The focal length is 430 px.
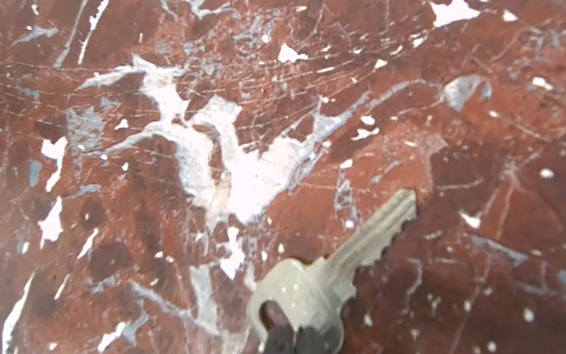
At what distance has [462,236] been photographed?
111mm

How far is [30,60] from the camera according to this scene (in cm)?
16.5

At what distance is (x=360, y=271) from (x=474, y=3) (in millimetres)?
77

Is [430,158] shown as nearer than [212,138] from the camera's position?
Yes

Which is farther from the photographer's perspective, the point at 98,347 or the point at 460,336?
the point at 98,347

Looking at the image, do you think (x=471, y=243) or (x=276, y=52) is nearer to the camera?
(x=471, y=243)

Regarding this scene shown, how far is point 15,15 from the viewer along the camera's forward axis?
17.2 centimetres

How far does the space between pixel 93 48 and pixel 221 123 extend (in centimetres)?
6.2

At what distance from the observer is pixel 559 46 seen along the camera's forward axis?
0.358 feet

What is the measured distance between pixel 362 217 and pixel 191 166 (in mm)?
54

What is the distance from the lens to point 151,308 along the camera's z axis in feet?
0.438

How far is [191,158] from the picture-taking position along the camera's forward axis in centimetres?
13.7

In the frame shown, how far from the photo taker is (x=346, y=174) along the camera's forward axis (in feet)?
0.399

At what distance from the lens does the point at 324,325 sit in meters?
0.115

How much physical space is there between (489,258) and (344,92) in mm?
55

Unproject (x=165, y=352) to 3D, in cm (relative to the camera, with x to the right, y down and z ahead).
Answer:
(-3.3, 4.4, 13.0)

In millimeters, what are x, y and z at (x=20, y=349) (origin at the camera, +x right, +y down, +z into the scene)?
(-81, 48, 145)

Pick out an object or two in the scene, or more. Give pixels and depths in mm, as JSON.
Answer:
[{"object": "keys", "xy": [328, 277], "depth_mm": 117}]
